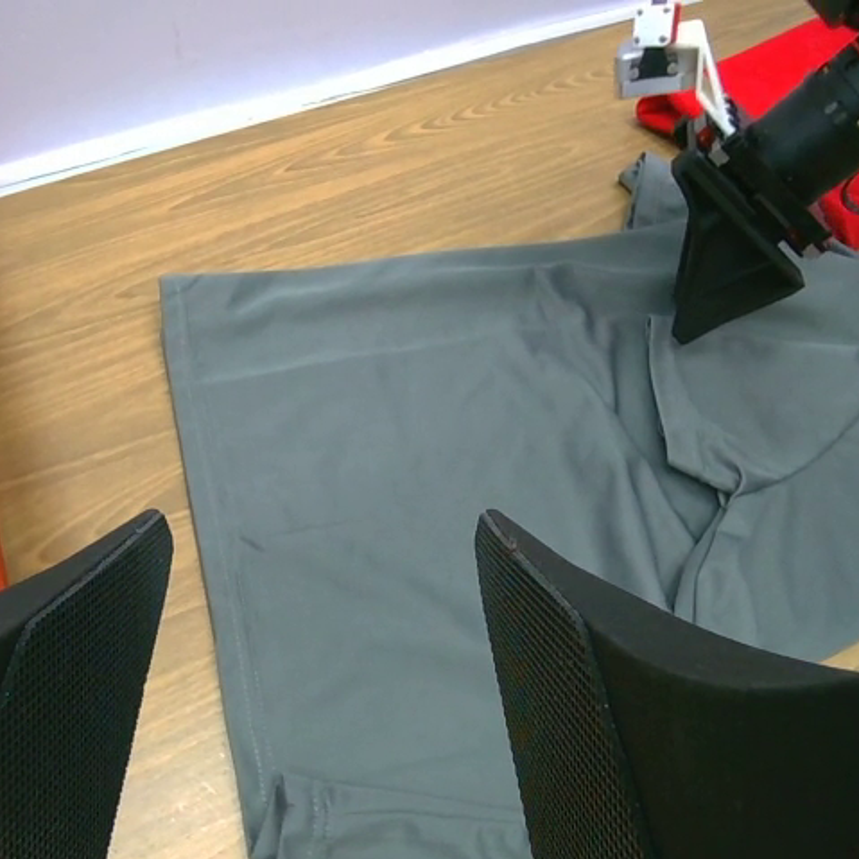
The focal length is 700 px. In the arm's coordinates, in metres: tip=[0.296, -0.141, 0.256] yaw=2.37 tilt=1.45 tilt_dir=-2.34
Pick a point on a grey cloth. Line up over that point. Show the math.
Grey cloth: pixel (366, 404)
Spot straight below the gripper: (331, 736)
Offset right in the image ≈ 0.020 m
Offset up in the image ≈ 0.198 m
Image right, in the arm's axes = (cos(yaw), sin(yaw)) = (cos(2.37), sin(2.37)) = (-0.717, 0.697)
Image up, in the arm's axes = (-sin(yaw), cos(yaw)) = (-0.697, -0.717)
Move = offset right * image right + offset up * image up = 0.020 * (-0.717, 0.697) + 0.198 * (-0.697, -0.717) = (-0.152, -0.128) m
New position = tip + move = (0.296, -0.141) + (-0.152, -0.128) = (0.144, -0.269) m
Distance to move = sqrt((-0.152)^2 + (-0.128)^2) = 0.199 m
Lined up to begin with (within 0.02 m)? 0.199 >= 0.02, so no
